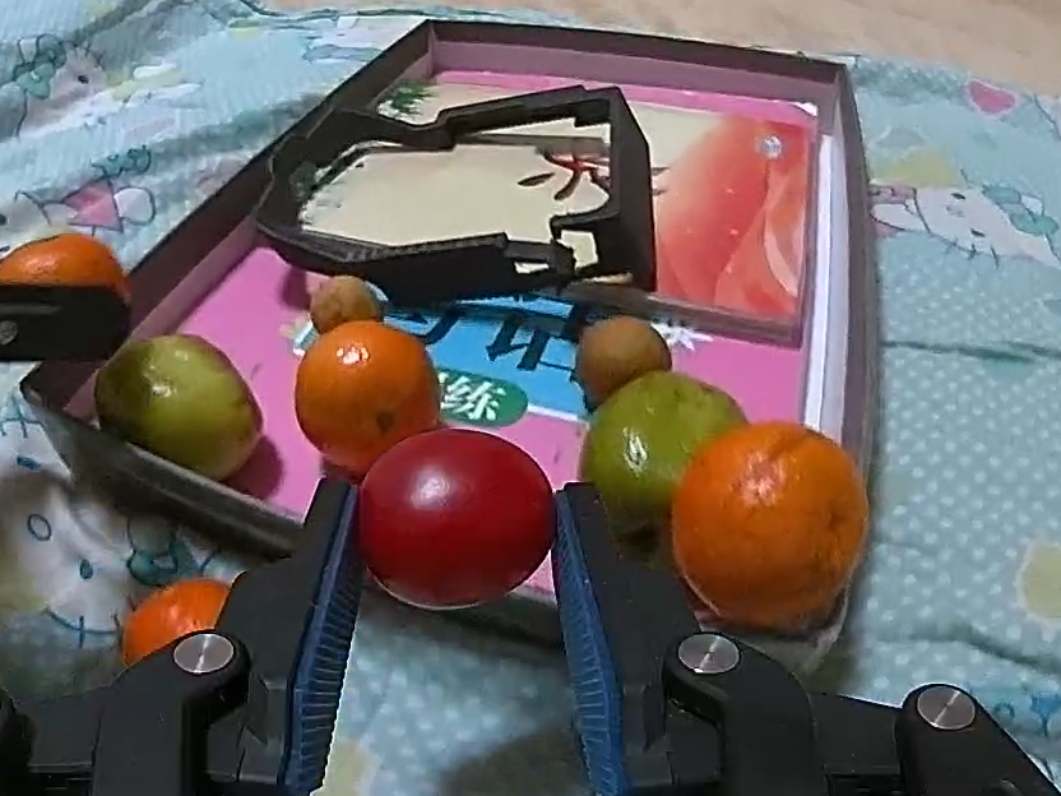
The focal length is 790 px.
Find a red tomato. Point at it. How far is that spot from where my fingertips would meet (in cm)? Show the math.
Where the fingertips would meet: pixel (471, 518), depth: about 12.9 cm
Red tomato: pixel (458, 513), depth: about 10.9 cm
Forward = object depth - fingertip depth = 10.9 - 12.9 = -2.0 cm
Right of the fingertips: about -0.2 cm
Down from the fingertips: about -0.6 cm
Total distance = sqrt(forward^2 + right^2 + down^2) = sqrt((-2.0)^2 + (-0.2)^2 + (-0.6)^2) = 2.1 cm
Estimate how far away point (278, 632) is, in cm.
8.0
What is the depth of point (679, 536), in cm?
14.2
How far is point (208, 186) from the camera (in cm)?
33.5
